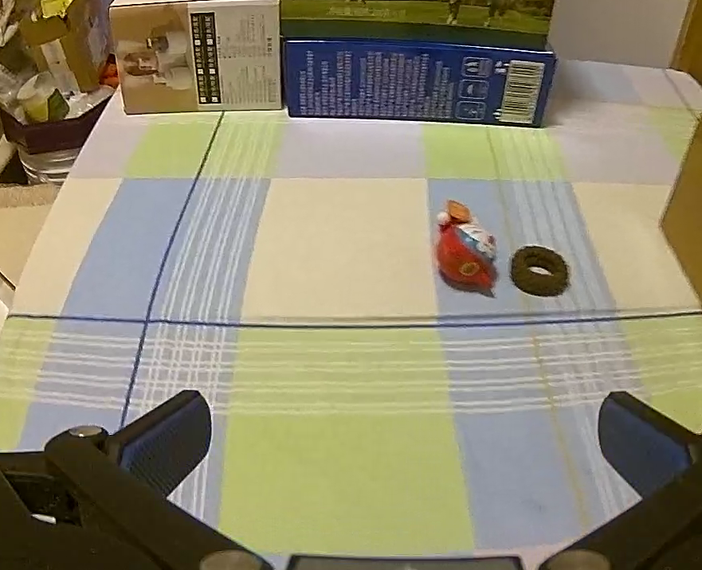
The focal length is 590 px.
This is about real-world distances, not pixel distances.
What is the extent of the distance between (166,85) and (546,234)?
41.0 centimetres

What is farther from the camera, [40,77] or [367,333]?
[40,77]

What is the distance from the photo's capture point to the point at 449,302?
0.44 meters

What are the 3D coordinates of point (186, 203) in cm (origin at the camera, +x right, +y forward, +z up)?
(-14.7, 51.1, 7.1)

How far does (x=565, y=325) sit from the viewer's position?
0.42 m

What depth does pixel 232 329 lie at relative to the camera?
0.42 m

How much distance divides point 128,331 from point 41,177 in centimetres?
87.3

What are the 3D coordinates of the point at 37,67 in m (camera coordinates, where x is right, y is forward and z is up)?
(-0.636, 1.013, 0.420)

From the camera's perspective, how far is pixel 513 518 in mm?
324

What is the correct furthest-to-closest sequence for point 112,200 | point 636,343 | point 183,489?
point 112,200
point 636,343
point 183,489

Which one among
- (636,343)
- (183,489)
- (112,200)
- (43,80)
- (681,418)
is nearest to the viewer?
(183,489)

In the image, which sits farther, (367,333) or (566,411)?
(367,333)

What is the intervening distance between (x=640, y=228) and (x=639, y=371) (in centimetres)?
16.7

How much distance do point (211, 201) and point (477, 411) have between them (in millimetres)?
293

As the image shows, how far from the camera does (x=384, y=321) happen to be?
430mm

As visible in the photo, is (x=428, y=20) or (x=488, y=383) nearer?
(x=488, y=383)

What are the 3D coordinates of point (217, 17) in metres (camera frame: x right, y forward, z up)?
(-0.136, 0.532, 0.259)

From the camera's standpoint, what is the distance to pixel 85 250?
470 millimetres

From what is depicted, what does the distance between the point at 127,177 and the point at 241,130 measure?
12.9 cm

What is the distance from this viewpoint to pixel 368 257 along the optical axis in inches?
18.61

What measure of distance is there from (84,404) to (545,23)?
0.53 meters

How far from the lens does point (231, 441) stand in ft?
1.18

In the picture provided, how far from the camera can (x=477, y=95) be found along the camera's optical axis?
0.58 m
